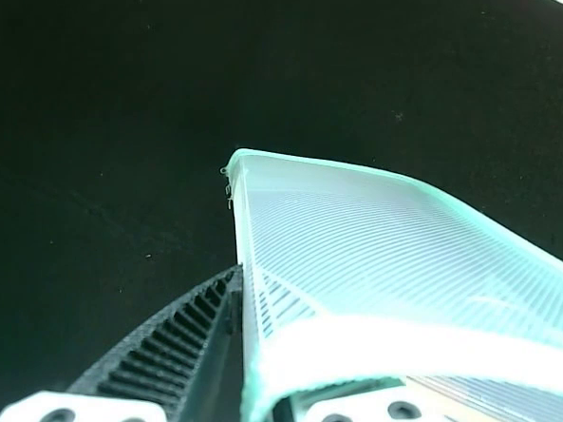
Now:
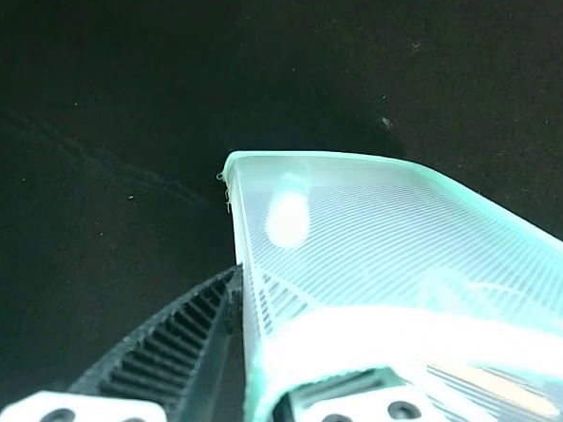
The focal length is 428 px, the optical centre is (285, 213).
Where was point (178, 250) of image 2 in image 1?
hidden
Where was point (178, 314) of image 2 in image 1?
on the gripper
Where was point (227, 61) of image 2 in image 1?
[235, 134]
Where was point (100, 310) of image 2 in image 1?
hidden
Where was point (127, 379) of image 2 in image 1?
on the gripper
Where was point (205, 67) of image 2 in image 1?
[216, 139]
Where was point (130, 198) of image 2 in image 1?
[147, 256]
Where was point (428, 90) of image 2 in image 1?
[413, 154]
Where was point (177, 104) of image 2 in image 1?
[190, 171]
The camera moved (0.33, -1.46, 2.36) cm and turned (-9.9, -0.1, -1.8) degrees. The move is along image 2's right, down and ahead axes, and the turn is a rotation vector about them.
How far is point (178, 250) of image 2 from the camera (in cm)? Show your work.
Same point in image 1: hidden, so can't triangulate
Estimated depth ≈ 26.9 cm
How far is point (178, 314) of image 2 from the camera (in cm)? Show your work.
Same point in image 1: it moves with the camera, so can't triangulate
Estimated depth ≈ 10.8 cm
